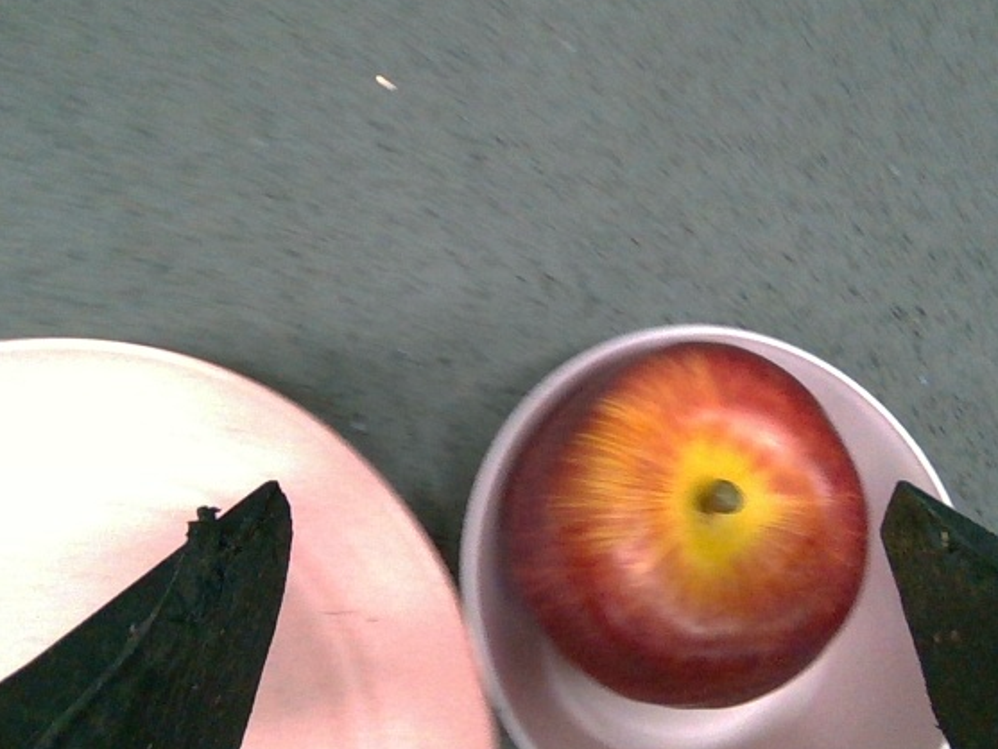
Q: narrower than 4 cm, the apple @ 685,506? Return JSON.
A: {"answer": false}
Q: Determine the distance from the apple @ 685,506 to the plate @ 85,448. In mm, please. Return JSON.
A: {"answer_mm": 156}
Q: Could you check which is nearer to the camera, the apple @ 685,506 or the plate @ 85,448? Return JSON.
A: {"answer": "apple"}
